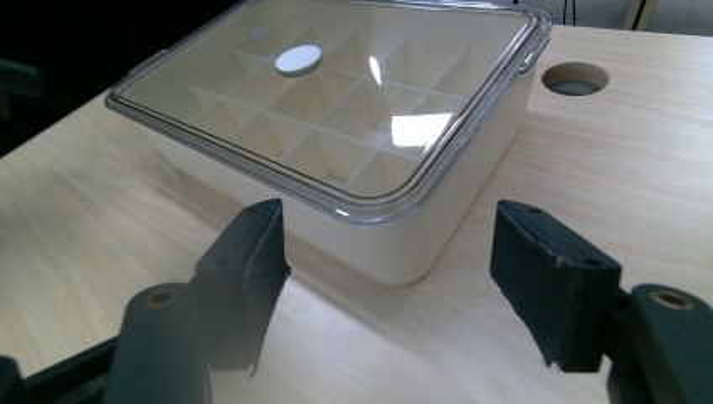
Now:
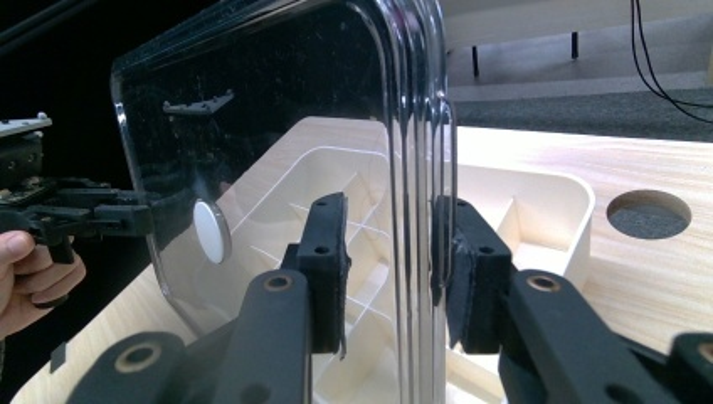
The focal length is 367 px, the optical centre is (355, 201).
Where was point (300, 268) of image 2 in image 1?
on the gripper
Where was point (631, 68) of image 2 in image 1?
hidden
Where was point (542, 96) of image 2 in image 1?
hidden
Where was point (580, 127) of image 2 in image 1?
hidden
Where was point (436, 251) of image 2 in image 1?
moved
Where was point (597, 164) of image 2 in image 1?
hidden
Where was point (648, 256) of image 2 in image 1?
[573, 108]
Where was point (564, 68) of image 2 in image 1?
hidden
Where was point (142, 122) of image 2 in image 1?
out of view
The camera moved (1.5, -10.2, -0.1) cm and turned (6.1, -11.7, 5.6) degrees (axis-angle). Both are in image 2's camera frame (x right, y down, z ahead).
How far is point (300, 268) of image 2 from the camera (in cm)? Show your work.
In image 1: it moves with the camera, so can't triangulate
Estimated depth ≈ 7.5 cm
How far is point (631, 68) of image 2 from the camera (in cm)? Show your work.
In image 1: hidden, so can't triangulate
Estimated depth ≈ 133.0 cm
